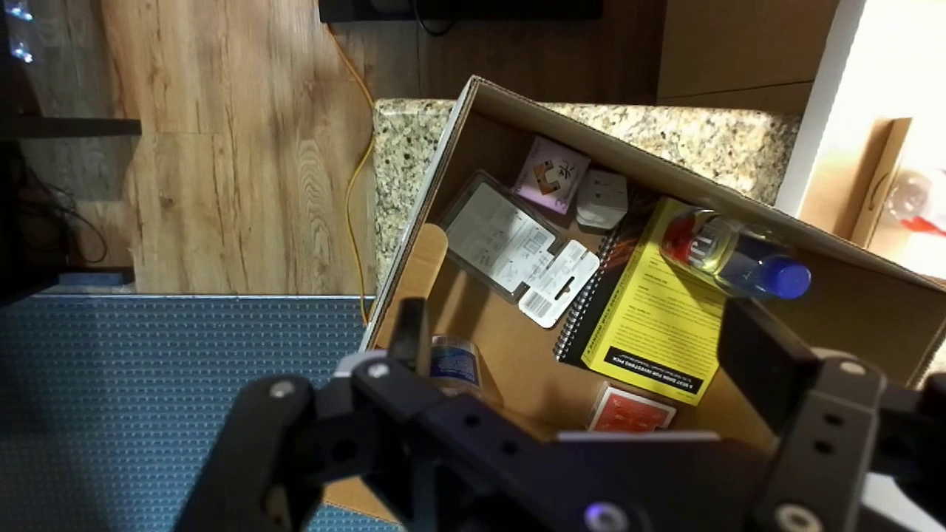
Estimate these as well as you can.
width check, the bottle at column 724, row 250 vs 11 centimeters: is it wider Nope.
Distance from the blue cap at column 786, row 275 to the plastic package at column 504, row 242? Approximately 27.7 centimeters.
